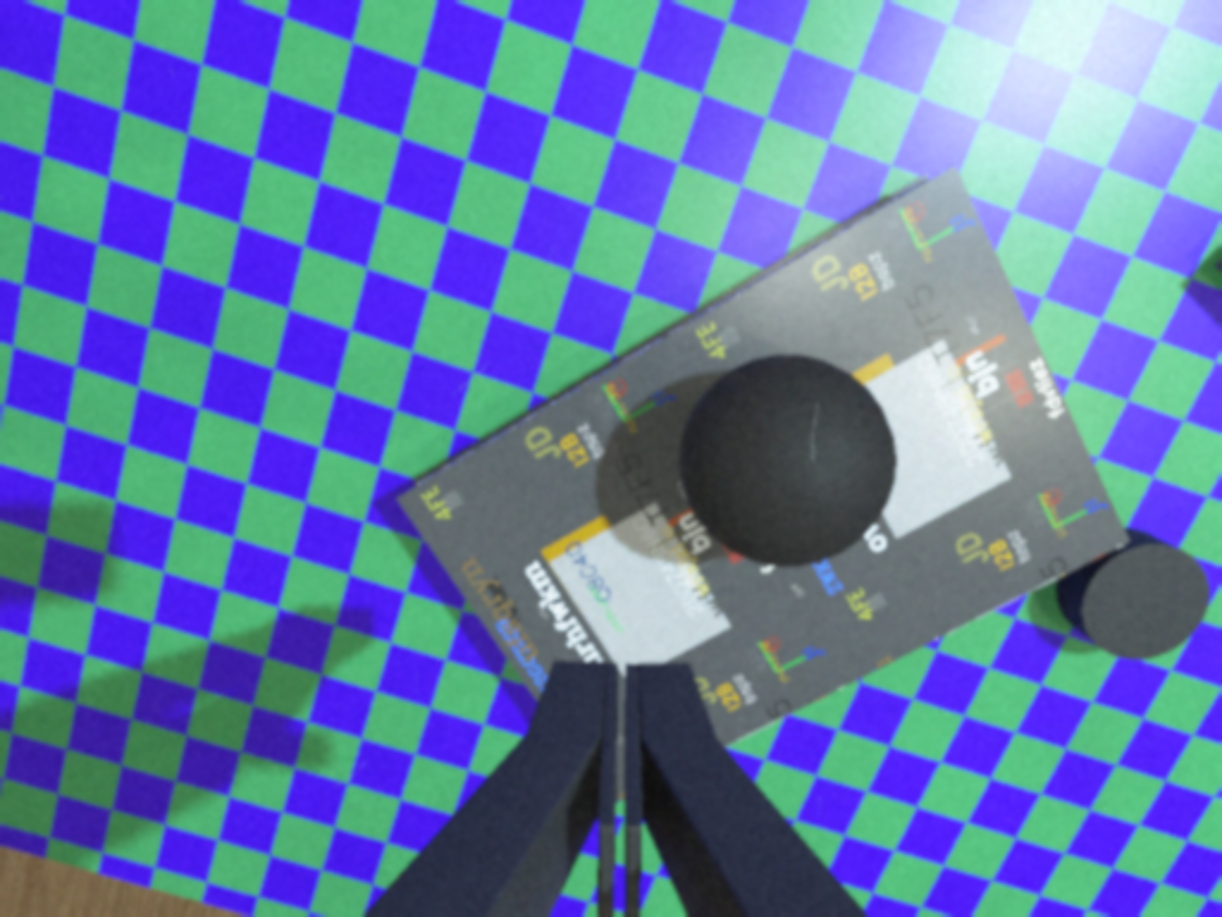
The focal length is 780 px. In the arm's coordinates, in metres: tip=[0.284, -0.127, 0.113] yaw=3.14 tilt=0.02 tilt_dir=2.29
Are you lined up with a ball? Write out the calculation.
Ball: at (788, 459)
Going straight down, the gripper lands at: (619, 488)
Offset right in the picture: about 0.039 m
Offset up in the picture: about 0.024 m
Picture right, in the arm's axes = (cos(yaw), sin(yaw)) = (cos(3.14), sin(3.14)) = (-1.000, 0.002)
Picture up, in the arm's axes = (-sin(yaw), cos(yaw)) = (-0.002, -1.000)
Move = offset right * picture right + offset up * picture up = 0.039 * (-1.000, 0.002) + 0.024 * (-0.002, -1.000) = (-0.039, -0.024) m
New position = tip + move = (0.284, -0.127) + (-0.039, -0.024) = (0.245, -0.151) m
Length of the move = sqrt((-0.039)^2 + (-0.024)^2) = 0.046 m
Lined up (within 0.02 m)? 0.046 >= 0.02, so no
